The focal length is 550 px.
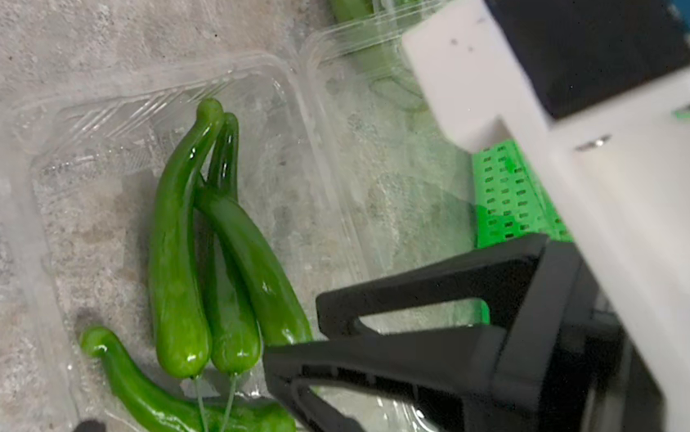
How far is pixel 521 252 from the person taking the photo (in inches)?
7.15

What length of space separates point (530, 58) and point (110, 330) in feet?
0.564

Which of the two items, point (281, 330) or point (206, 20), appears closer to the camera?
point (281, 330)

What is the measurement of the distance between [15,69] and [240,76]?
11.7 cm

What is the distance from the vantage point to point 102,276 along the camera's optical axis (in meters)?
0.207

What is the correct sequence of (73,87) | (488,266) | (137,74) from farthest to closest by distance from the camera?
(137,74) > (73,87) > (488,266)

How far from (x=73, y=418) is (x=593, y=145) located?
0.182 metres

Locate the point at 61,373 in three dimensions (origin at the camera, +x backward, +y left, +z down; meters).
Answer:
(-0.191, 0.103, 0.054)

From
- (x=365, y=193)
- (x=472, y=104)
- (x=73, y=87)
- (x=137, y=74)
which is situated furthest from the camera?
(x=365, y=193)

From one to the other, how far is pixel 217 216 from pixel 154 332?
0.049 meters

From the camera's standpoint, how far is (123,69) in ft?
0.731

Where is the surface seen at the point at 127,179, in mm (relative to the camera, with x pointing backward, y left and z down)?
(-219, 92, -14)

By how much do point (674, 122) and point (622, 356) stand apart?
48 millimetres

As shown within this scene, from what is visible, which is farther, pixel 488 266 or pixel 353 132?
pixel 353 132

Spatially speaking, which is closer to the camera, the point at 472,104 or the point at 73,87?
the point at 472,104

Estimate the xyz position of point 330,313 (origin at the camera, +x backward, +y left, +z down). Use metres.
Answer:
(-0.209, 0.008, 0.032)

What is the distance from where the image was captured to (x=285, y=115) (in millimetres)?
299

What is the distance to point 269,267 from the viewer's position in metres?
0.225

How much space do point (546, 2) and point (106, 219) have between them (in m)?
0.171

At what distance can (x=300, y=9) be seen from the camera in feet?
1.057

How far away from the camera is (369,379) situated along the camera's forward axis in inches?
6.44

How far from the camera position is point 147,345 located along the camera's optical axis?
219 mm

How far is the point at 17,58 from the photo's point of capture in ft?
0.612
